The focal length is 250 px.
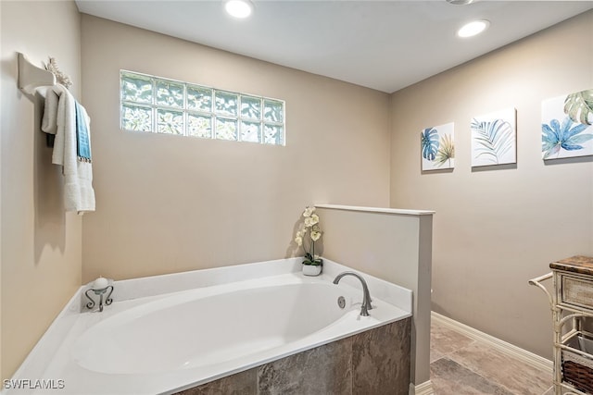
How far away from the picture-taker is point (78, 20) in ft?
5.36

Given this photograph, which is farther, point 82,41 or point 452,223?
point 452,223

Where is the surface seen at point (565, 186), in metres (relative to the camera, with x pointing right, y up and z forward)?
(1.84, 0.08, 1.69)

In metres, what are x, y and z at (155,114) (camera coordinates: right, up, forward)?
(-1.11, 0.65, 1.95)

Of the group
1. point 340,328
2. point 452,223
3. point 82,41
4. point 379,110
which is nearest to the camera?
point 340,328

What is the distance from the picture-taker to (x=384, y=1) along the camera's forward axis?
1583 millimetres

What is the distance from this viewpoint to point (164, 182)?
6.29ft

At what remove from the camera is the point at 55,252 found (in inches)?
48.7

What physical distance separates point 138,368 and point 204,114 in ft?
6.09

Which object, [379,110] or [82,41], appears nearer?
[82,41]

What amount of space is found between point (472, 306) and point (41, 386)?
2858 mm

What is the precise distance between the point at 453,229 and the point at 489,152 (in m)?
0.76

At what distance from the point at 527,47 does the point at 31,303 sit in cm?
337

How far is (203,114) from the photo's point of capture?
210 centimetres

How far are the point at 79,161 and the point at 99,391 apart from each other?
1.00 m

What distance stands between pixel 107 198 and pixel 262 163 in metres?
1.20

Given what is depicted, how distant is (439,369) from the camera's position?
1788mm

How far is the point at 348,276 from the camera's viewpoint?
2.07 metres

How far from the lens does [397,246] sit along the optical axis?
5.47 feet

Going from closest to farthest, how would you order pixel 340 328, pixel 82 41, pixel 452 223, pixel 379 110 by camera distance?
pixel 340 328
pixel 82 41
pixel 452 223
pixel 379 110

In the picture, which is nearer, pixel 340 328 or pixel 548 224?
pixel 340 328

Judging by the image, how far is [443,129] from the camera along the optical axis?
2461mm

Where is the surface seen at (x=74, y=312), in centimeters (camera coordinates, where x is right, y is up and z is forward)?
(-137, -71, 153)
